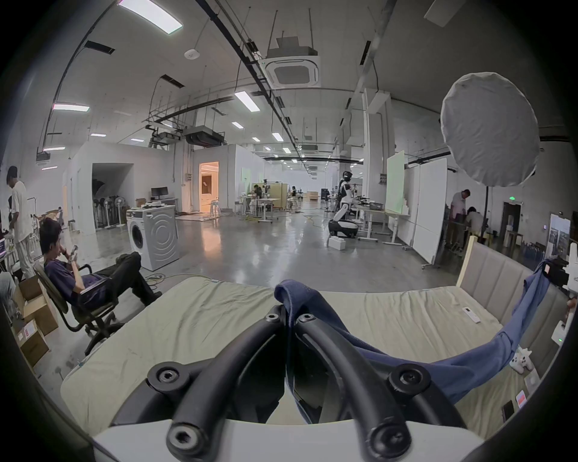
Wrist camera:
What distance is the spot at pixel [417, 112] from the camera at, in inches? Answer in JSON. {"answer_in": 175.9}
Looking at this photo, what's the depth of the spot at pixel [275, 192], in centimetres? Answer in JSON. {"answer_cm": 703.4}
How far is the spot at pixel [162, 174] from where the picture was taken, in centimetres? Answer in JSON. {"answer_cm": 561.9}
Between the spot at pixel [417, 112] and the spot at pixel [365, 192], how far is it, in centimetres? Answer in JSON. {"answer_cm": 440.0}
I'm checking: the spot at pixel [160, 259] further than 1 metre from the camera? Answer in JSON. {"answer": true}
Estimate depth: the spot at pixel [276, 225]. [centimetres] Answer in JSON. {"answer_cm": 501.7}
